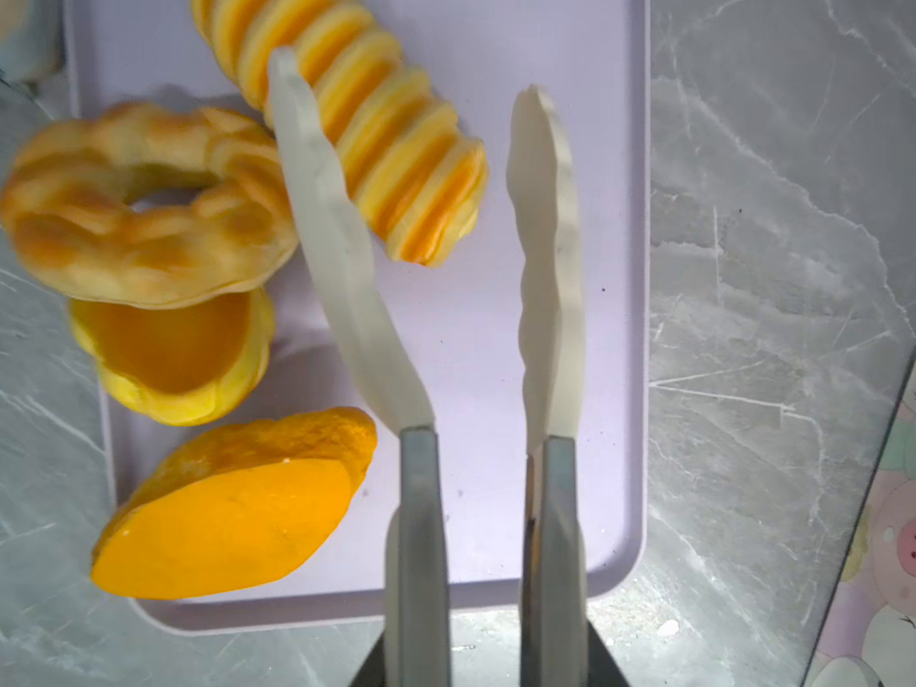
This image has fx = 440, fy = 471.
Moving the small tart at column 174, row 358 over to the ridged loaf at column 378, row 127 requires a horizontal shift in the frame to the right.
To place the oval bun at column 236, row 512 at the ridged loaf at column 378, row 127, the robot would have to move it horizontally to the right in the image.
The vertical direction in the picture that takes the small tart at column 174, row 358 to the ridged loaf at column 378, row 127 is up.
Looking at the image, the oval bun at column 236, row 512 is positioned relative to the ridged loaf at column 378, row 127 in this vertical direction: down.
